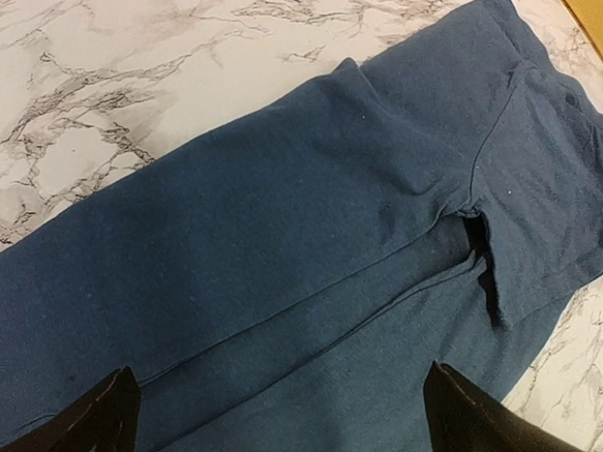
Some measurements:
Is the arm lined up on the cloth seen at (x=303, y=266), give or take 0.051 meters? Answer: yes
What's the remaining forward stroke to the cloth seen at (x=303, y=266)? I need it in m. Answer: 0.098 meters
